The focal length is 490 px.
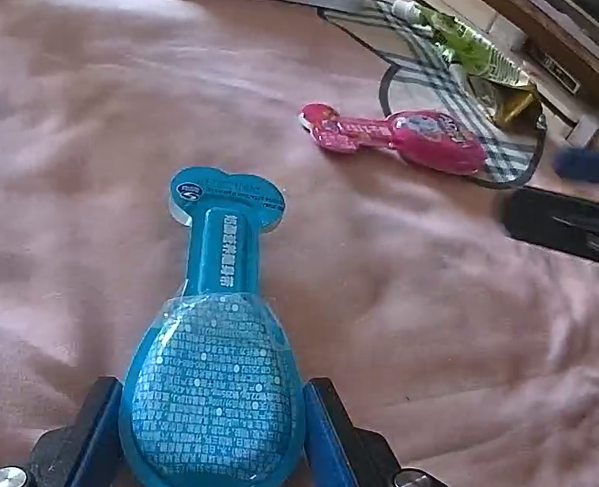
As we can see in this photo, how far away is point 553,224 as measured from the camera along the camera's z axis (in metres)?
0.143

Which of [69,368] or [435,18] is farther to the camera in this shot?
[435,18]

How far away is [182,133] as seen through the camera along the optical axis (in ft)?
0.600

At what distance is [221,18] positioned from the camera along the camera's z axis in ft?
0.841

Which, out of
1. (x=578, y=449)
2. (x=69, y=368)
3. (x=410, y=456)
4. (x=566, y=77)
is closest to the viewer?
(x=69, y=368)

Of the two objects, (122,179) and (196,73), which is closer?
(122,179)

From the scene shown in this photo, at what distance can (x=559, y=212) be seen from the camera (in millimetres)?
141

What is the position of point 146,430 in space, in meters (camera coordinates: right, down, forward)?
(-0.033, 0.042, 0.098)

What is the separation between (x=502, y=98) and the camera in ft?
0.930

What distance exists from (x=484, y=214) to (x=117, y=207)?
166mm

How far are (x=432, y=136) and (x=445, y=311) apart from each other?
92mm

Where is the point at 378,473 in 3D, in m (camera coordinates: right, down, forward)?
(0.016, 0.043, 0.084)

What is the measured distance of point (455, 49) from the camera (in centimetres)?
30.2

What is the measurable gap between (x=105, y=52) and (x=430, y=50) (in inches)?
9.20

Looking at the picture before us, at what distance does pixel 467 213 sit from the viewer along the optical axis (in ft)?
0.717

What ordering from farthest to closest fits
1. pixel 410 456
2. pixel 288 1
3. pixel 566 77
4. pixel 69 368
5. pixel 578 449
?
pixel 566 77 → pixel 288 1 → pixel 578 449 → pixel 410 456 → pixel 69 368

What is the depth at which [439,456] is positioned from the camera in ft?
0.442

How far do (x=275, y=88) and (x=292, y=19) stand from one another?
9.4 cm

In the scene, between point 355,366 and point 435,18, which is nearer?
point 355,366

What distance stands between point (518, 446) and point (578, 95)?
1.197 metres

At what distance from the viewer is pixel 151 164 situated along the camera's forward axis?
6.57 inches

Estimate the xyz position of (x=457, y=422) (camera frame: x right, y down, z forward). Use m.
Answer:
(0.053, 0.056, 0.145)
